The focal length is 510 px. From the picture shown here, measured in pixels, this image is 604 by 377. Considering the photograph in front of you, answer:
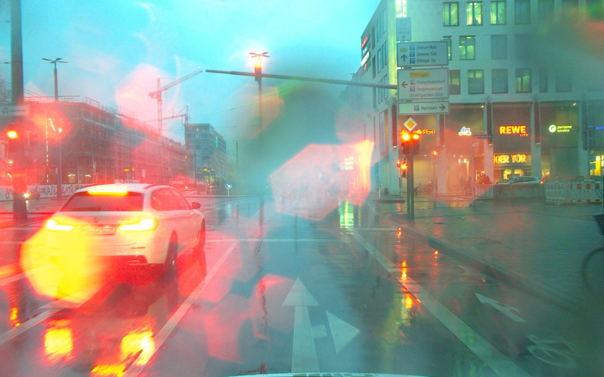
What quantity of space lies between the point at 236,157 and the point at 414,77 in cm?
3103

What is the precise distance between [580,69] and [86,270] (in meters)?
58.9

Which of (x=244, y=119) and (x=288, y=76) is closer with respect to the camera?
(x=288, y=76)

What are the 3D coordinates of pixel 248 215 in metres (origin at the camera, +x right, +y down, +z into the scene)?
(-5.63, 2.84, 49.34)

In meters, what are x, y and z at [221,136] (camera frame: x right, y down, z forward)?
(-8.24, -4.50, 48.94)

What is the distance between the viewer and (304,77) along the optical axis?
66.8 ft

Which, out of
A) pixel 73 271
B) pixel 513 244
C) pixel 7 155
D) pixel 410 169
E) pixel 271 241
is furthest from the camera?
pixel 410 169

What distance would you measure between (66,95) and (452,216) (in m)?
16.0

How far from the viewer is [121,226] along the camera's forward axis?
7.64 meters

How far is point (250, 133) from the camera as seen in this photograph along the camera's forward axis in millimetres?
49198

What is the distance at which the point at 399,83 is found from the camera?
20329 millimetres

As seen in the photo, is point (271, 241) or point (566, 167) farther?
point (566, 167)

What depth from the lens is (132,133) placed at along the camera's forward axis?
7.77m

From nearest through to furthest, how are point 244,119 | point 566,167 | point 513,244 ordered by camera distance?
point 513,244 → point 566,167 → point 244,119

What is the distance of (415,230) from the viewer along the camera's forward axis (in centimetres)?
1488

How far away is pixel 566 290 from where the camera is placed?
688cm

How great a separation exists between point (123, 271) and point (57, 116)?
14669 millimetres

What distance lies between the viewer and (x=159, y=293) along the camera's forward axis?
25.0ft

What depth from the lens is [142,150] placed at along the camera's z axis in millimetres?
7816

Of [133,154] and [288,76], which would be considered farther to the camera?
[288,76]

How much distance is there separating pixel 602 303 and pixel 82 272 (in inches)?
283

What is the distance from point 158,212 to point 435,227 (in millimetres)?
9903

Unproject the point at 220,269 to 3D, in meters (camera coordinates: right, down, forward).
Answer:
(-1.56, 1.43, 9.09)
